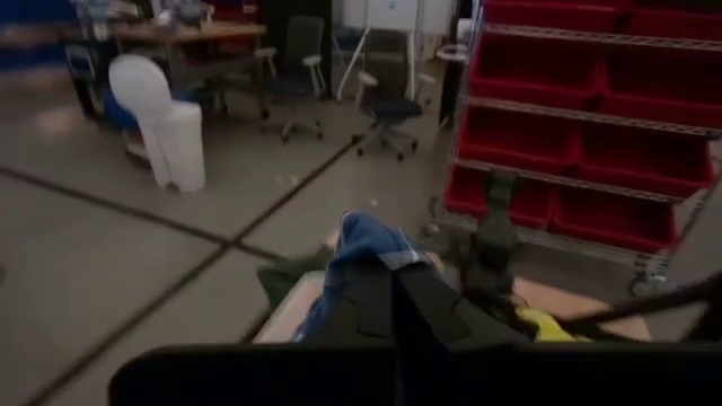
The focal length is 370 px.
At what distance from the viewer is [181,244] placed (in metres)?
2.227

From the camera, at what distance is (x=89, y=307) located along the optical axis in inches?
70.26

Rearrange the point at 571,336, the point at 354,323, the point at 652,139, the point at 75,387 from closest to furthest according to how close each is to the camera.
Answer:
the point at 354,323 → the point at 571,336 → the point at 75,387 → the point at 652,139

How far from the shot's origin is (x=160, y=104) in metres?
2.295

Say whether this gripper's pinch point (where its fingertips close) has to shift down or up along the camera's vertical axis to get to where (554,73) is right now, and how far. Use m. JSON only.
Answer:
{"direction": "up", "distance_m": 0.676}

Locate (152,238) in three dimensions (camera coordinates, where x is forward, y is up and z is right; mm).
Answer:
(2261, -197, -1315)

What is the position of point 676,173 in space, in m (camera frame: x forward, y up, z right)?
(1.749, 0.164, 1.513)

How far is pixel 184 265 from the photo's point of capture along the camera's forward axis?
81.00 inches

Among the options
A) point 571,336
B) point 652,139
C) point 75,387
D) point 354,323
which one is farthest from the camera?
point 652,139

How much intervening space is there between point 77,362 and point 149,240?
0.856 meters

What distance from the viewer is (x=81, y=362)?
1515mm

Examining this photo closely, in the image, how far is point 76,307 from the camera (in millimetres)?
1781

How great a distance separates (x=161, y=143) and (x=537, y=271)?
254.9cm

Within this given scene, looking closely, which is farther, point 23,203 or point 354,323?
point 23,203

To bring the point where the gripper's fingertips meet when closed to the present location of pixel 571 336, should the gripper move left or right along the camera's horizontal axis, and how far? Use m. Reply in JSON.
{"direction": "right", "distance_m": 0.380}

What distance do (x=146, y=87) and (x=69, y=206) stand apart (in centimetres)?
107.0

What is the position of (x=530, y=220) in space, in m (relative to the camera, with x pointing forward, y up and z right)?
(1.946, -0.073, 0.892)

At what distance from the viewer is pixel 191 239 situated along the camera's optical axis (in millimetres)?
2264

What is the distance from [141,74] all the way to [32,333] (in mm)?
1494

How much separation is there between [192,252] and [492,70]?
1.973 m

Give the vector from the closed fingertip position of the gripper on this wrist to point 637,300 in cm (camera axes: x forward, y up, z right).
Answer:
(58.8, -16.2, 51.9)

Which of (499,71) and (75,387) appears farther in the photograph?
(499,71)

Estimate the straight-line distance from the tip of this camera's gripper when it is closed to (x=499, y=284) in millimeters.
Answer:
478

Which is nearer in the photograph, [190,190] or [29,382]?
[29,382]

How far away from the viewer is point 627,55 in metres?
1.652

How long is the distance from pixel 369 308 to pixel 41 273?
260.8cm

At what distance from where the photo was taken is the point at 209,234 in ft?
7.562
